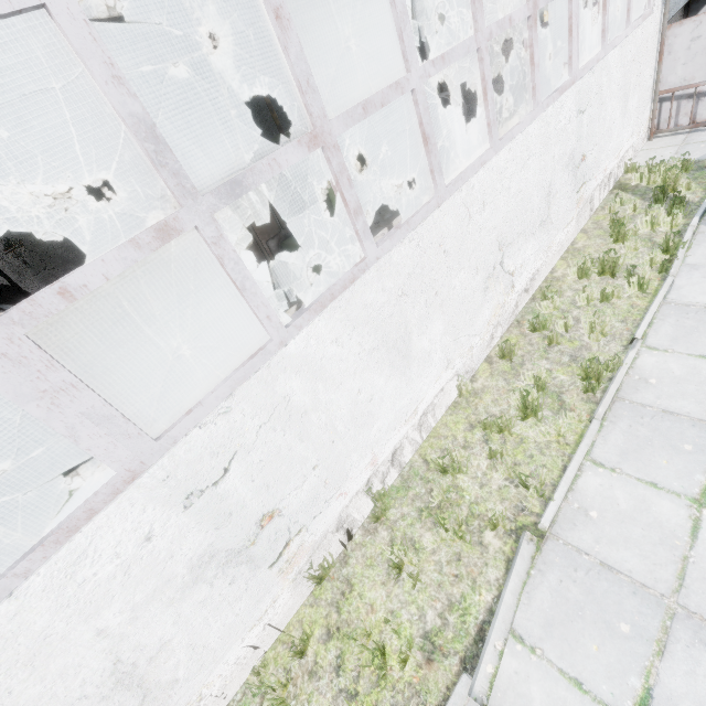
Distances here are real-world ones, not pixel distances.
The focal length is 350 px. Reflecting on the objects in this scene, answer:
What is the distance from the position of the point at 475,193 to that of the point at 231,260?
3399 millimetres

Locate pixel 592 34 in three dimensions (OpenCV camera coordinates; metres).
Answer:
(7.89, -10.47, 11.61)

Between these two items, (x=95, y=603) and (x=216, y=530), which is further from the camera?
(x=216, y=530)

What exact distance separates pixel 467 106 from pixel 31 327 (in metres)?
18.6

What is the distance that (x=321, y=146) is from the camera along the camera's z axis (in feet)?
9.62

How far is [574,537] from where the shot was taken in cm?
357

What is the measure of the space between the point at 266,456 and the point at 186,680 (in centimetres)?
217

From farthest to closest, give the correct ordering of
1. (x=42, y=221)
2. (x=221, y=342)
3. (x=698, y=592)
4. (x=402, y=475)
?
(x=42, y=221)
(x=221, y=342)
(x=402, y=475)
(x=698, y=592)

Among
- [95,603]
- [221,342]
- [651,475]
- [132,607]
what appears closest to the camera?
[95,603]

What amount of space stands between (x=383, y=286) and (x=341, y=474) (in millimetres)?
2166

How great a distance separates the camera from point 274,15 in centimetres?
245

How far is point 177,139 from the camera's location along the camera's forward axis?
17656 mm

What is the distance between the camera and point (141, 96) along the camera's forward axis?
53.6ft

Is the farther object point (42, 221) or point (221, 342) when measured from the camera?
point (42, 221)

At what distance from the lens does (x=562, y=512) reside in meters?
3.78

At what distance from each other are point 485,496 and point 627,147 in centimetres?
897

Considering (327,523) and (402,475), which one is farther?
(402,475)

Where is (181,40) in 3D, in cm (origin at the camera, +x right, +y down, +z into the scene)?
(-590, -1076, 1215)

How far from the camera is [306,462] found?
11.8ft

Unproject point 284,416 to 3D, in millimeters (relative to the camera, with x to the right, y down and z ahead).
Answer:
(-640, 589, 3277)

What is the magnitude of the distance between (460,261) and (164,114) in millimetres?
19296

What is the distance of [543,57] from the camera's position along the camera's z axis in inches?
504

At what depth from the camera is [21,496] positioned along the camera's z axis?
6.18 meters
